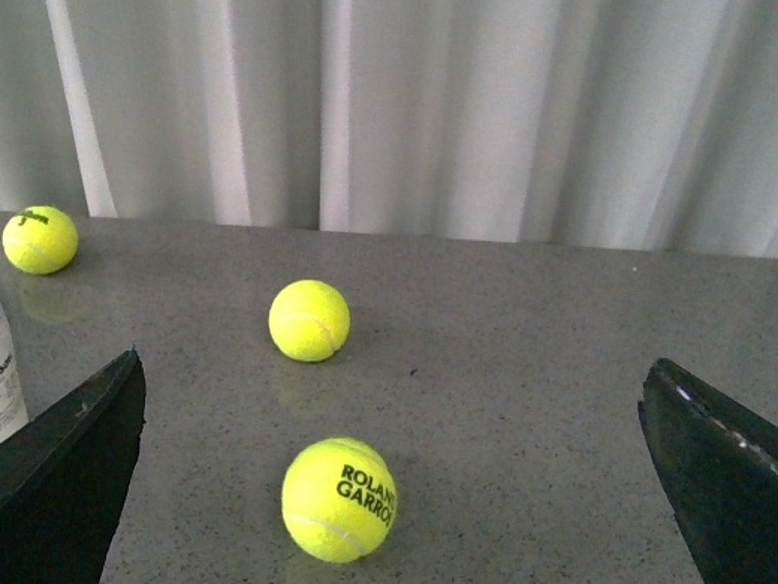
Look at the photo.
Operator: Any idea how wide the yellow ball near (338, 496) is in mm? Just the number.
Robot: 66
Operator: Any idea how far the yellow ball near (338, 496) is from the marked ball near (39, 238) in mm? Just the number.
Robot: 408
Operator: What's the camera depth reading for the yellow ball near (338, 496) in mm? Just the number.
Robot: 328
